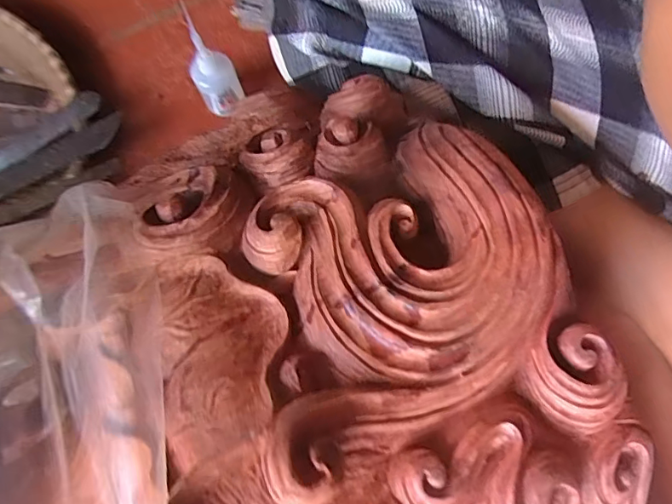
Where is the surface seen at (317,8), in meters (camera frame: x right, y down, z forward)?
(-0.011, -0.151, 0.328)

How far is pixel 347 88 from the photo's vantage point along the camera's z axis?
28.5cm

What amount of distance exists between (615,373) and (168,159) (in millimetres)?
242

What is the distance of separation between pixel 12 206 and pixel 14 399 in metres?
0.33

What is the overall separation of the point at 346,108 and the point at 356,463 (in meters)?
0.18

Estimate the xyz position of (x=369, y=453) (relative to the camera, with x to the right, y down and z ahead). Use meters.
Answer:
(0.013, 0.079, 0.203)

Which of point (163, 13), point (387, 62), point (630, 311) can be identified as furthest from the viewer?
point (163, 13)

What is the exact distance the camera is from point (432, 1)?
318 mm

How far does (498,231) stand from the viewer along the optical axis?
225mm

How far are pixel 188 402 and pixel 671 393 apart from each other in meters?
0.33

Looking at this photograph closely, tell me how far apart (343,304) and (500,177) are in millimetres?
95

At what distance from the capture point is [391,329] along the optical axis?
20.6cm

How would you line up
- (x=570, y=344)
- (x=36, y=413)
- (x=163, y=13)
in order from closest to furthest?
(x=36, y=413)
(x=570, y=344)
(x=163, y=13)

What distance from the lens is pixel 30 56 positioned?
49.3cm

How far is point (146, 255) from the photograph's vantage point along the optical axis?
0.23 m

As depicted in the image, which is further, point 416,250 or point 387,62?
point 387,62

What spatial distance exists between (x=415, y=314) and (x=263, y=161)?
4.15 inches

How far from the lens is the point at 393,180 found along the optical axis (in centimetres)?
25.6

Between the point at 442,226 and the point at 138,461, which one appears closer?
the point at 138,461

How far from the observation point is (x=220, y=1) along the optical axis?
52.5cm

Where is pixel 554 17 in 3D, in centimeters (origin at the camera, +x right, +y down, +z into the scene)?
(13.6, -14.6, 32.0)

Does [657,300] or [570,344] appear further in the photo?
[657,300]

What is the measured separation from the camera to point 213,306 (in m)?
0.22
